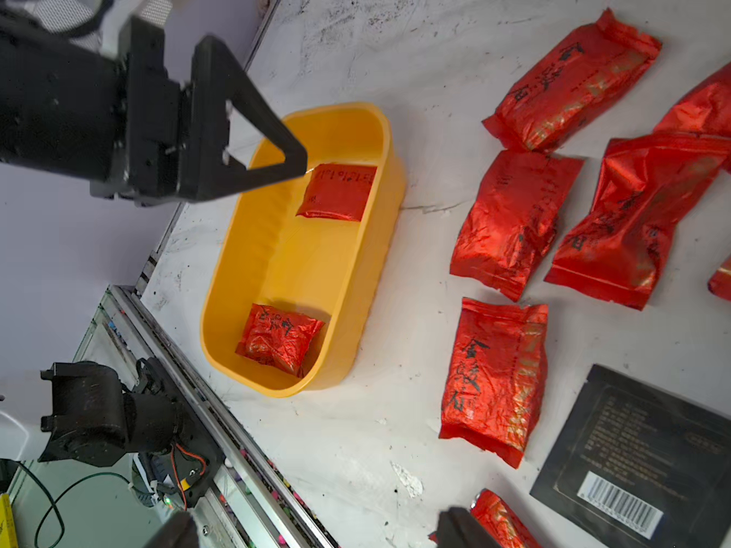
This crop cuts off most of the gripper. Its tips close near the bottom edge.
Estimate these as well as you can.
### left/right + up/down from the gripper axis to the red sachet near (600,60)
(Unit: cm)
right by 19 centimeters and up by 12 centimeters

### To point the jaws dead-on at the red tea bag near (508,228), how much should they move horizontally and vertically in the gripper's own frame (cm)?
right by 13 centimeters and up by 3 centimeters

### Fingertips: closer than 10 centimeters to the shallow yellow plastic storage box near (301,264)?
no

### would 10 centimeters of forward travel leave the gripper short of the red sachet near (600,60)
yes

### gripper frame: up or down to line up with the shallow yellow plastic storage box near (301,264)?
down

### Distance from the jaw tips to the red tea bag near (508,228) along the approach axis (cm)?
19 centimeters

